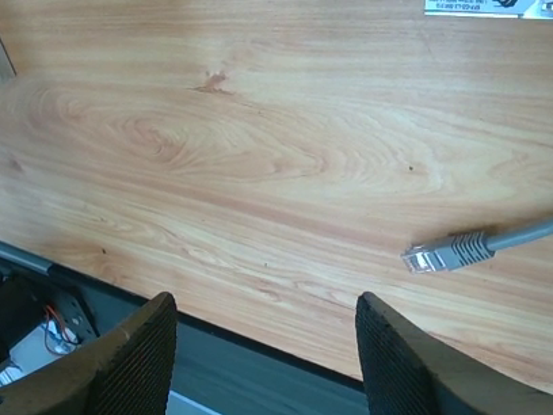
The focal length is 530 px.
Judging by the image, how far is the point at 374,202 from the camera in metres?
0.256

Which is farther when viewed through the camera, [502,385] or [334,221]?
[334,221]

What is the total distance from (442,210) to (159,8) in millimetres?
167

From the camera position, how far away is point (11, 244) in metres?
0.566

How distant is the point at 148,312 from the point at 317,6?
14.9 centimetres

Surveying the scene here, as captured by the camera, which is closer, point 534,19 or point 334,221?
point 534,19

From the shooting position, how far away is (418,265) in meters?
0.251

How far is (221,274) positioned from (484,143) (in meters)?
0.213

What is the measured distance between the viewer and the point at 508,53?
0.609ft

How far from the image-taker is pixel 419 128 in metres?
0.221

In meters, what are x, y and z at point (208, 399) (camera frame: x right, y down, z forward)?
(-0.066, 0.186, 0.499)

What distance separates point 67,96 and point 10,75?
2.01 inches

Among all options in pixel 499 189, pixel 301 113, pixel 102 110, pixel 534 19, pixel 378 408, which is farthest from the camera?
pixel 102 110

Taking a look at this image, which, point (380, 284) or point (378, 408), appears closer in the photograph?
point (378, 408)

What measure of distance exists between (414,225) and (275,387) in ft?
0.724

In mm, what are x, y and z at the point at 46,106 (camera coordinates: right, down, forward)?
(-162, -71, 369)

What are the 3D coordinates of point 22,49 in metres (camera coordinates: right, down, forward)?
(-0.167, -0.104, 0.345)

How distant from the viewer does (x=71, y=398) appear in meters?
0.074

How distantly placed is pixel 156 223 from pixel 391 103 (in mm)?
212

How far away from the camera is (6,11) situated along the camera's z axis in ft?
1.089

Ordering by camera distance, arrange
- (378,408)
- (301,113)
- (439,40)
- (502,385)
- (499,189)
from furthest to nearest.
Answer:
(301,113) > (499,189) > (439,40) > (378,408) > (502,385)

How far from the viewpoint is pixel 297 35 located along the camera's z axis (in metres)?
0.228

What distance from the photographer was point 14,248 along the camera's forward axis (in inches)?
22.65
